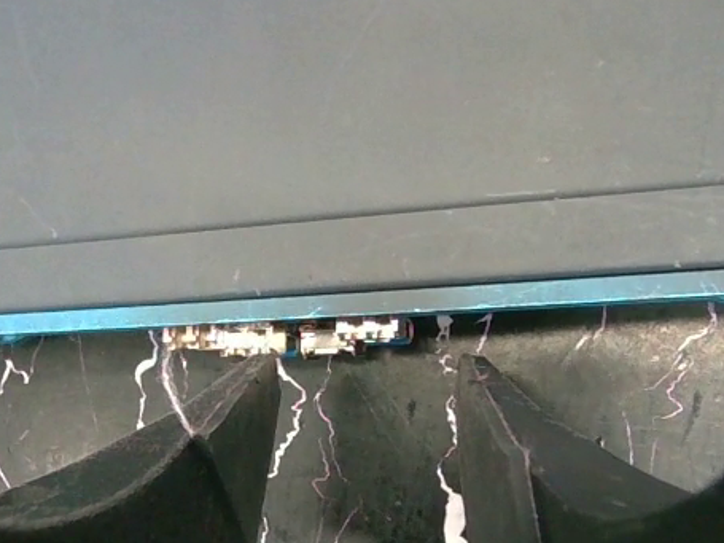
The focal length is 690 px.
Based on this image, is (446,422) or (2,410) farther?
(2,410)

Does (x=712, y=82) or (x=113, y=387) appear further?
(x=113, y=387)

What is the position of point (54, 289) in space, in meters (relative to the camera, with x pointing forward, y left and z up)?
(0.164, 0.071, -0.004)

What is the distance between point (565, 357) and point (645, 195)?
5.5 cm

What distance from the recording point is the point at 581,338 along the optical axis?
17.1cm

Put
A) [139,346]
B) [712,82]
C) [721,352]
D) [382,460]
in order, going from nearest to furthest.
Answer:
1. [712,82]
2. [721,352]
3. [382,460]
4. [139,346]

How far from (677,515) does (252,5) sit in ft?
0.486

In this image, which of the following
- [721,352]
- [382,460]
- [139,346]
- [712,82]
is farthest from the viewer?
[139,346]

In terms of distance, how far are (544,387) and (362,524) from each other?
0.198 ft

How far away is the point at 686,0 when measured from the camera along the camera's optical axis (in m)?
0.133

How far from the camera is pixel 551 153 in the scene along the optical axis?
5.37 inches

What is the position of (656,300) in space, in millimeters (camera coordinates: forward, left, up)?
(130, -57, -6)

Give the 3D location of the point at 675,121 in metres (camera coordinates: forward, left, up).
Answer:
(0.131, -0.061, 0.029)

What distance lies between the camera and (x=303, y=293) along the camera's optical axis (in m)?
0.147

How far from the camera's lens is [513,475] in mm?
81

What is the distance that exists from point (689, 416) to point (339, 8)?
0.412ft

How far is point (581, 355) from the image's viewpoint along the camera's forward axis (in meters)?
0.171

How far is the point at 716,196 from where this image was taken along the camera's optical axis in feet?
0.415

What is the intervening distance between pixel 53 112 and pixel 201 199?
0.047 metres

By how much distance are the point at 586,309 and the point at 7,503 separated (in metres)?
0.137

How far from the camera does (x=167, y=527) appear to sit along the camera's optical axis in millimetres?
78

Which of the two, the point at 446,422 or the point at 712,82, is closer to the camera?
the point at 712,82

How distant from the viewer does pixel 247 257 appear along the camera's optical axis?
0.152 meters
